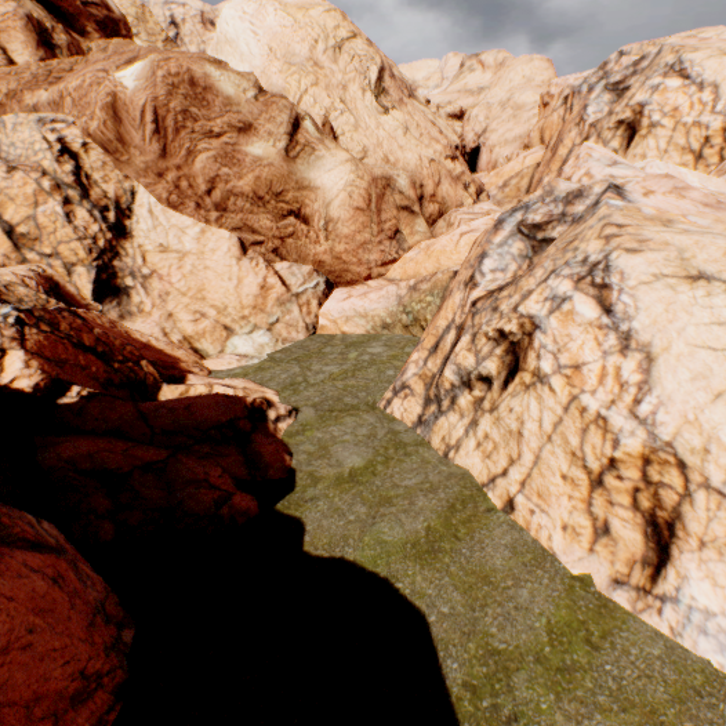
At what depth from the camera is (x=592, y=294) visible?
9039mm

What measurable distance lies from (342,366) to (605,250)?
1210cm

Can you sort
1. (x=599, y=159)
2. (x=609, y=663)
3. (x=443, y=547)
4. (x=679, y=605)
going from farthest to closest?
(x=599, y=159)
(x=443, y=547)
(x=679, y=605)
(x=609, y=663)

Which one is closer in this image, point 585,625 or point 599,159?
point 585,625

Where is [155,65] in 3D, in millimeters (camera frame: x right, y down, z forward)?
(-9928, -14340, 21344)

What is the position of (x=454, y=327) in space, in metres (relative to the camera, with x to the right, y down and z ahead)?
(2.78, -1.08, 13.07)

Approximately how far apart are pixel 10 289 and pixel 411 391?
12672 mm

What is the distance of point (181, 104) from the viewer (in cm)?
2186

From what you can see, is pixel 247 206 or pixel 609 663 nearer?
pixel 609 663

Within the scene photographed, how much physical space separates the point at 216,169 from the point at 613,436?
2211 centimetres

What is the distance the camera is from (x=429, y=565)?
9005mm

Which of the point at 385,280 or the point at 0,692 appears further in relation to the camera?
the point at 385,280

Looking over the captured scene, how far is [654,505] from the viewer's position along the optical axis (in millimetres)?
7954

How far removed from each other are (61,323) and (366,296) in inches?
560

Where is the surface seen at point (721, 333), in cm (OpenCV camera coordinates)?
(657, -55, 768)

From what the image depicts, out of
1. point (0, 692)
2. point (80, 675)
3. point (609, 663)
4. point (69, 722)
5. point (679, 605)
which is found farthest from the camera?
point (679, 605)

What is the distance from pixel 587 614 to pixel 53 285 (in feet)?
74.2

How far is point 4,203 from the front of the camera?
65.1ft

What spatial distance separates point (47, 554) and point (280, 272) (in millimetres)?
19405

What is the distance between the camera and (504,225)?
1334cm

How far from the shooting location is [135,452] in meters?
11.7

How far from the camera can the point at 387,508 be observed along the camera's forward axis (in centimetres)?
1065

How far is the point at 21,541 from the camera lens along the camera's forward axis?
706cm
